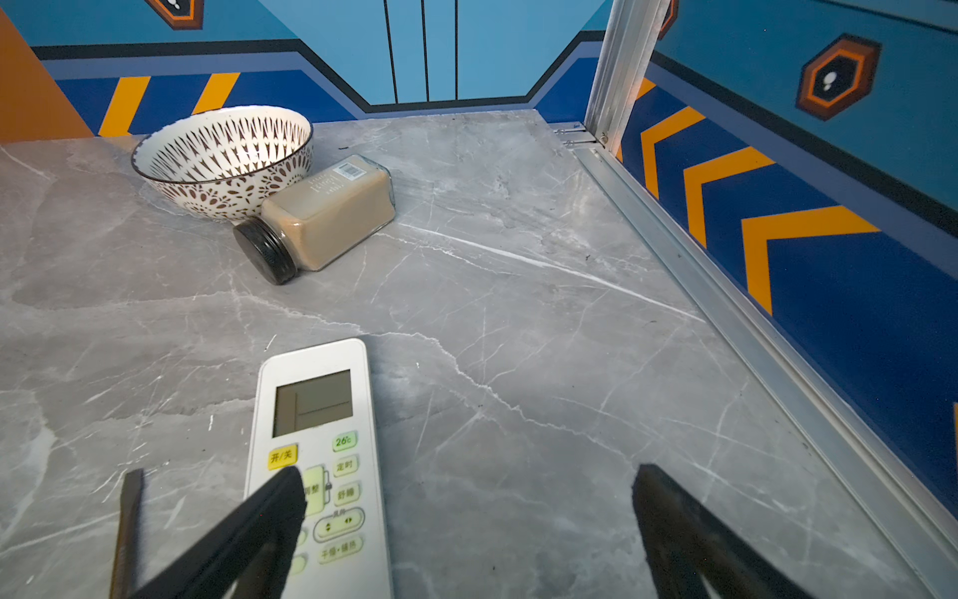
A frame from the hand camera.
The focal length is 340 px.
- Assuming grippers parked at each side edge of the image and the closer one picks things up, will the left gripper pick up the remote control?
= yes
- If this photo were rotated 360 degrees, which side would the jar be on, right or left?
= left
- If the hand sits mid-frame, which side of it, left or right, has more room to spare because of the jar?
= right
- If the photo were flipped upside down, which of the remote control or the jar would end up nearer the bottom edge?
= the jar
